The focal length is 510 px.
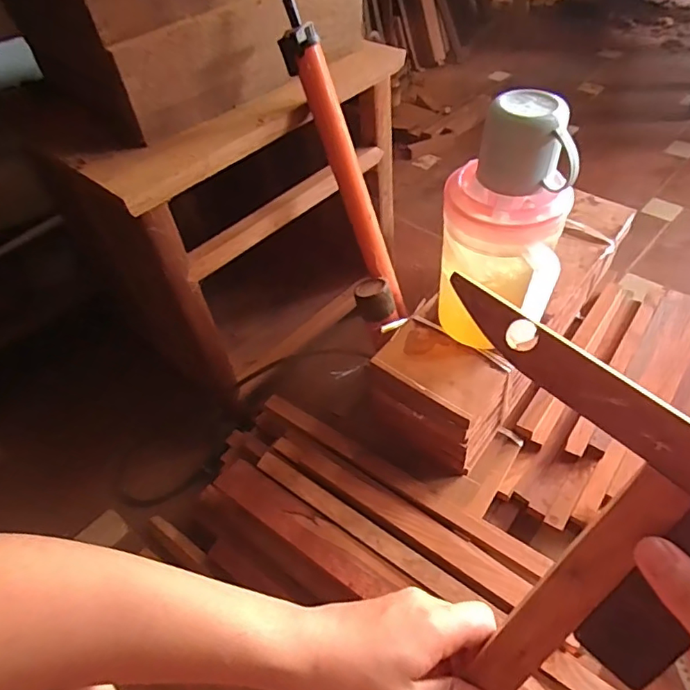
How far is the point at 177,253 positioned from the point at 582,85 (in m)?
1.720

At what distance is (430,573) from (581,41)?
2.140 meters

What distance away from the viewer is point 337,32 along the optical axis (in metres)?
0.721

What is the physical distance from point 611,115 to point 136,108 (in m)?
1.545

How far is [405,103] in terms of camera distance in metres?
1.662

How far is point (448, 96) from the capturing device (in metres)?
1.755

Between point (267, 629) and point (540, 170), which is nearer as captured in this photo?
point (267, 629)

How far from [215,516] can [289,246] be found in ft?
1.974

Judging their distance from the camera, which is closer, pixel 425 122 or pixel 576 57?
pixel 425 122

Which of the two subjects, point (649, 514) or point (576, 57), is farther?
point (576, 57)

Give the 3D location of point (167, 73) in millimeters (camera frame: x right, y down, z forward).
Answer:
(-199, -304, 577)

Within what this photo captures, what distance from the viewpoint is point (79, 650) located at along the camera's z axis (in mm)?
274

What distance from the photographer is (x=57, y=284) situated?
0.996 metres

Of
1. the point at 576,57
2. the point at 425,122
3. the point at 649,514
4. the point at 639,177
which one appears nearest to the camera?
the point at 649,514

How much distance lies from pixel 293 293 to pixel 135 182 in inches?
23.24

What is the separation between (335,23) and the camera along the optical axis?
71.4cm

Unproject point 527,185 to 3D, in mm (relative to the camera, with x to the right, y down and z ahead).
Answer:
(189, -165, 532)

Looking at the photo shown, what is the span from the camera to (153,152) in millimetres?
601

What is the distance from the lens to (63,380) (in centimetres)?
101.1

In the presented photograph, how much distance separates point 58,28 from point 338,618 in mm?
798

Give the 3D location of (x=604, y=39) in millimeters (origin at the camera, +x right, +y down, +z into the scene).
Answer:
(1004, -1178, 1986)

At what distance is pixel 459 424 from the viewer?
0.635 m

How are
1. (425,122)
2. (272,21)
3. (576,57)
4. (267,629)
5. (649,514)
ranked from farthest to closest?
(576,57) → (425,122) → (272,21) → (267,629) → (649,514)
